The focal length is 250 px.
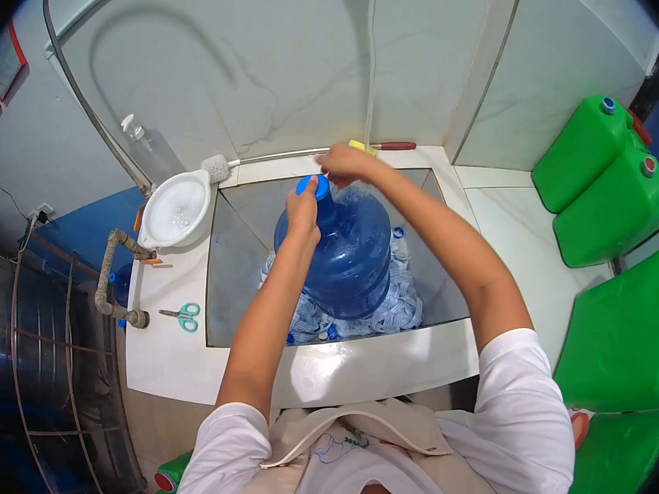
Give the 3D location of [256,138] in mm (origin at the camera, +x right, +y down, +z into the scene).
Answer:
(-188, -279, 595)

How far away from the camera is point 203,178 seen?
1.797 ft

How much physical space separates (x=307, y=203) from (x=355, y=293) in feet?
1.13

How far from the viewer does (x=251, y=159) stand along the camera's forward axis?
660 mm

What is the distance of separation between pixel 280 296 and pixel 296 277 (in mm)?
36

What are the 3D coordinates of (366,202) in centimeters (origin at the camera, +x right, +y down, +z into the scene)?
(7.3, -8.8, 49.4)

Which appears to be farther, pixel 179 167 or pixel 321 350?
pixel 179 167

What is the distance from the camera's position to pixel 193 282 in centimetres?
53.0

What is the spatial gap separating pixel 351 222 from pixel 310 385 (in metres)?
0.32

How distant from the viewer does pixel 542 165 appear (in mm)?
541

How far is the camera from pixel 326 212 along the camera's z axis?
48.8 cm

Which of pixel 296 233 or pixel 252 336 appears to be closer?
pixel 252 336

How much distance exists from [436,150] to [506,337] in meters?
0.60

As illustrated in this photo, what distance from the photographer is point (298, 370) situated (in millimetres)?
449

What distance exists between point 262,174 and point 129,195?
0.57m

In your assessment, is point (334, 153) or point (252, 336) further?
point (334, 153)

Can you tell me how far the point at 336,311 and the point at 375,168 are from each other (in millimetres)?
545

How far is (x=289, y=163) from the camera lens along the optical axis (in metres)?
0.63

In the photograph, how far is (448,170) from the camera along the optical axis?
2.028 feet

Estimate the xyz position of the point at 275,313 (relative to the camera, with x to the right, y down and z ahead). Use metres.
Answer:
(-0.072, 0.089, 0.326)

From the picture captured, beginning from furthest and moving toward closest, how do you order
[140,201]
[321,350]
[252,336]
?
[140,201] → [321,350] → [252,336]

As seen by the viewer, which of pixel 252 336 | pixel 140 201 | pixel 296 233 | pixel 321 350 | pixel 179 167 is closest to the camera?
pixel 252 336

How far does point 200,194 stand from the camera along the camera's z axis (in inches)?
21.88
